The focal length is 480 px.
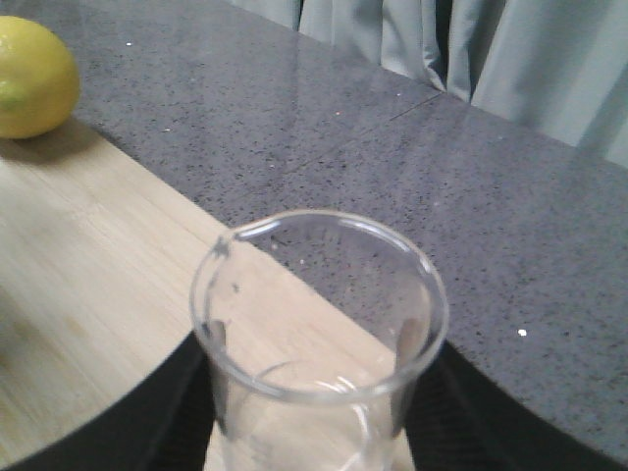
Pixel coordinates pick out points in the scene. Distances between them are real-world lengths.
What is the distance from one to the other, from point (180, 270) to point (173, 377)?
138mm

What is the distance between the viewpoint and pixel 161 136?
13.47 inches

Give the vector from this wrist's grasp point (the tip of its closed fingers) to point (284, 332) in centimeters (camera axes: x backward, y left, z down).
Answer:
(-3.3, 1.1, 0.2)

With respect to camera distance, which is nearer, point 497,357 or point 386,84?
point 497,357

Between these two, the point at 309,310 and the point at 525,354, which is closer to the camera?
the point at 309,310

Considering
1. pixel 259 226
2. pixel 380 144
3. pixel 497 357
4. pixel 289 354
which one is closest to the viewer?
pixel 259 226

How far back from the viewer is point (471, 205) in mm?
330

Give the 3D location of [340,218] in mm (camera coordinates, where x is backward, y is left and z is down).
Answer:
(-108, -5, -2)

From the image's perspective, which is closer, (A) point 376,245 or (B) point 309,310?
(A) point 376,245

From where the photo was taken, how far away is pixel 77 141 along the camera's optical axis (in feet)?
0.936

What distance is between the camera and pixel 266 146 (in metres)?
0.353

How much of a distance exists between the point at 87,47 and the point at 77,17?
88mm

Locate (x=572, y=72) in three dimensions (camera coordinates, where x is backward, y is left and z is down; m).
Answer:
(-0.431, -0.227, -0.136)

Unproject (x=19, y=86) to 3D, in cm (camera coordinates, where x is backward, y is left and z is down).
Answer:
(-23.9, 14.7, -6.8)

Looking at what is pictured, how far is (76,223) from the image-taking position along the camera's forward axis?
0.232 m

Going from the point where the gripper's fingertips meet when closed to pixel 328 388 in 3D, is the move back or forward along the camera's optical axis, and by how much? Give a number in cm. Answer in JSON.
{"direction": "forward", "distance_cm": 1.9}

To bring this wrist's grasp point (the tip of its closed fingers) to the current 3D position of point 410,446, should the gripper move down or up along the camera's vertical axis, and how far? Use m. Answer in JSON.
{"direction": "down", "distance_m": 0.018}

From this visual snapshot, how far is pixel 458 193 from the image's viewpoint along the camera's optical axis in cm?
34.0

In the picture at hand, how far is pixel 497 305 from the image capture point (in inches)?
10.08

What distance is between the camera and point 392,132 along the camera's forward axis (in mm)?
401

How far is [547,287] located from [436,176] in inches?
4.59

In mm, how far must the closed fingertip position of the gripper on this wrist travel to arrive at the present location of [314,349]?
30

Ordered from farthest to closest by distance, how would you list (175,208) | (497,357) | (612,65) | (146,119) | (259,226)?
1. (612,65)
2. (146,119)
3. (175,208)
4. (497,357)
5. (259,226)

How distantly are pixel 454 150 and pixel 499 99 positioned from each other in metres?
0.106

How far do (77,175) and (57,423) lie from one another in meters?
0.145

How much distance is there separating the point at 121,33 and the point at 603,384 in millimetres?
495

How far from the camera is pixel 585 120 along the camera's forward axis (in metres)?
0.437
